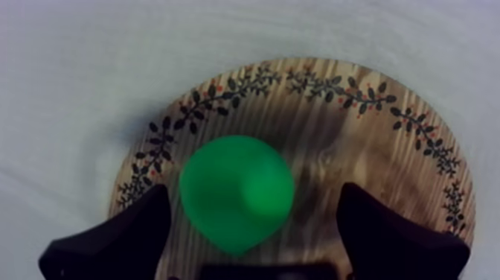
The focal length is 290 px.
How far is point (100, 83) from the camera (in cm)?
21.6
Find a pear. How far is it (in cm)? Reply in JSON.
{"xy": [236, 191], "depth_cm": 16.0}
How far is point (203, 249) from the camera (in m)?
0.218
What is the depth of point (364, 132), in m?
0.203
